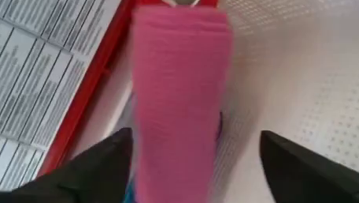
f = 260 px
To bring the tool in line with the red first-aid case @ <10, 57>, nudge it left.
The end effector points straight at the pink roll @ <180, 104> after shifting 0.009 m left and 0.014 m up.
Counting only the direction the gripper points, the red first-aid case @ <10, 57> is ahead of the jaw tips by 0.028 m.
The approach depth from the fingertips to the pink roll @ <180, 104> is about 0.010 m.
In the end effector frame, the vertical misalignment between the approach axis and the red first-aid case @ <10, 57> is 0.032 m up.
